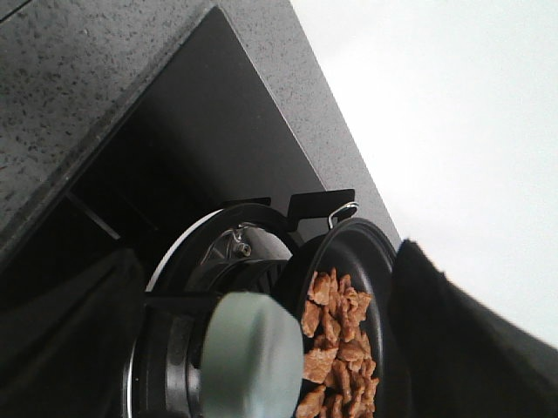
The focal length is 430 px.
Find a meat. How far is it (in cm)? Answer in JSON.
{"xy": [310, 317], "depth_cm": 21.6}
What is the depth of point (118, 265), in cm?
9.5
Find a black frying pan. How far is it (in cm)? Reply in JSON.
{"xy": [355, 247], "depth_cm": 26.1}
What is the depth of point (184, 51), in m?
0.255
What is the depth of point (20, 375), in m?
0.063
